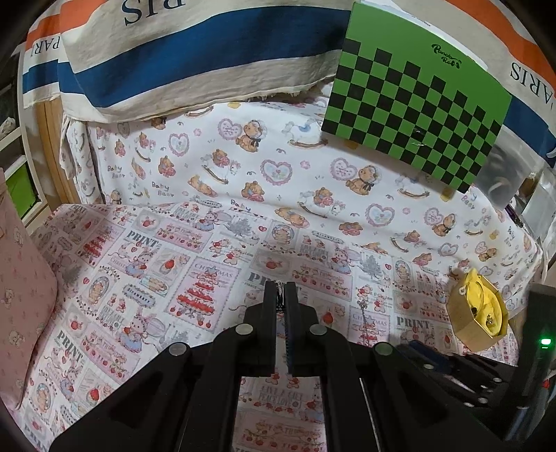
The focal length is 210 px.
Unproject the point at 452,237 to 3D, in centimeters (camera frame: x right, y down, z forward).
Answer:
(24.4, 0.8, 22.2)

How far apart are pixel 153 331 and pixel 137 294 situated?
0.045 m

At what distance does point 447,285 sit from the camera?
0.254 metres

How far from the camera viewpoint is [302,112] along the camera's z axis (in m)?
0.206

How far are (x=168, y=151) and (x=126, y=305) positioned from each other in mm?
200

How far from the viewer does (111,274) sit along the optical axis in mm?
188

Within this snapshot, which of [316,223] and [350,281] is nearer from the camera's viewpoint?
[350,281]

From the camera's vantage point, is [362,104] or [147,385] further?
[362,104]

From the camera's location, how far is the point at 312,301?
0.671 ft

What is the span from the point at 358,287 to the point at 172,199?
11.25 inches

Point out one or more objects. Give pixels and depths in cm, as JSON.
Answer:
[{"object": "green checkered board", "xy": [417, 104], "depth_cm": 12.8}]

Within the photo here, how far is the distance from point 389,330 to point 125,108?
0.403 metres

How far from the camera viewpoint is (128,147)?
26.6 centimetres

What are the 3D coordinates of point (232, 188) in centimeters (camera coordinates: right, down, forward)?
(-5.7, -5.7, 26.8)

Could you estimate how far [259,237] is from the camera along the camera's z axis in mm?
259

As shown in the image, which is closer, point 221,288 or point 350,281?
point 221,288

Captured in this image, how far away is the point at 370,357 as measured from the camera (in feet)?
0.204

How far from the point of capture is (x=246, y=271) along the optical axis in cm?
21.7
